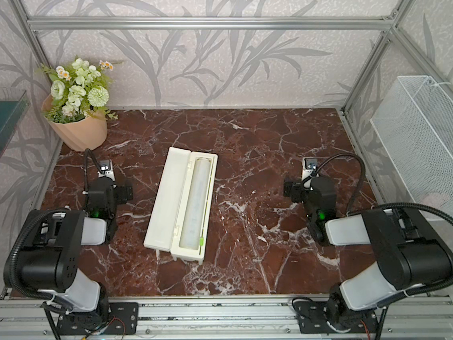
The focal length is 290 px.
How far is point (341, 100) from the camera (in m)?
1.252
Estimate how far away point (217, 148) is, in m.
1.104
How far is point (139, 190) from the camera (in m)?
0.999
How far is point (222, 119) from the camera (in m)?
1.200
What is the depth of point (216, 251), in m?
0.864
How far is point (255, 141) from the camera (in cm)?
113.0
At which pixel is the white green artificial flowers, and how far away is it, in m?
(90, 83), 0.884 m
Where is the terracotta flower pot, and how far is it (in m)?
(91, 131), 0.960 m
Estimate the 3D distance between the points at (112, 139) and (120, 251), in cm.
43.5
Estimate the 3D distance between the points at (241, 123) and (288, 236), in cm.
46.8
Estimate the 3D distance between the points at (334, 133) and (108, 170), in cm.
86.2
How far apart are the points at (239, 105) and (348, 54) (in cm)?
45.1
